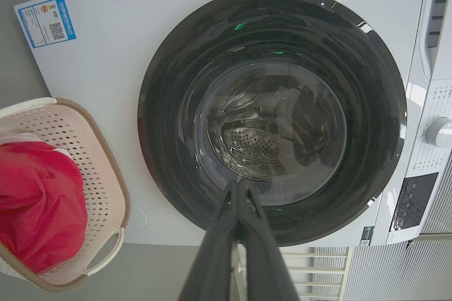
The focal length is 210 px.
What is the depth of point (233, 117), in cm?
40.9
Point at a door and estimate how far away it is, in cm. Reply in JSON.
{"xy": [377, 140], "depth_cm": 33.1}
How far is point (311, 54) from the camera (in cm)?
31.0
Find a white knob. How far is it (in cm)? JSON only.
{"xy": [442, 132], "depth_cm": 33.4}
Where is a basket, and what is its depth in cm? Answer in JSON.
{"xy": [114, 183], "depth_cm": 42.9}
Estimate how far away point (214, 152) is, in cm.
44.3
